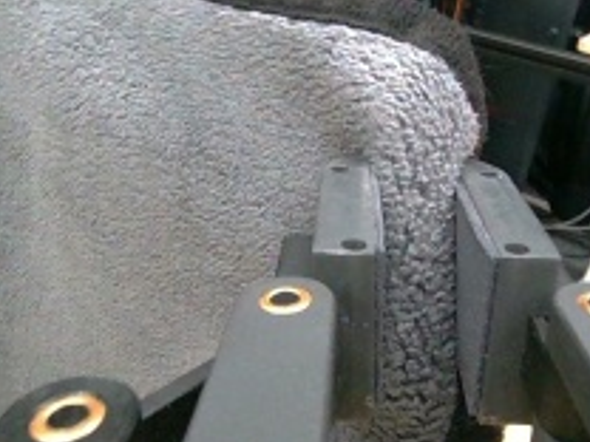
Please determine how far apart the towel near 129,188 and pixel 92,9 are. (Unit: cm)
Answer:
4.6
From the camera, how far is the towel near 129,188, in cm?
Answer:
14.1
Estimate how far pixel 236,4 lies from pixel 404,366 in the physical scene. (Unit: cm)
Answer:
8.4
How far do you reckon pixel 290,259 is from pixel 375,315, in cm?
Answer:
1.5
How do pixel 92,9 and pixel 12,236 compare, which is closer to the camera?
Answer:
pixel 92,9
Give me the depth of pixel 404,366. (Unit: cm)
Answer:
9.3
Pick the farther one: pixel 324,103 or pixel 375,315.
Answer:
pixel 324,103
Any idea how far pixel 12,236 is from pixel 324,103, in cm?
Answer:
10.9
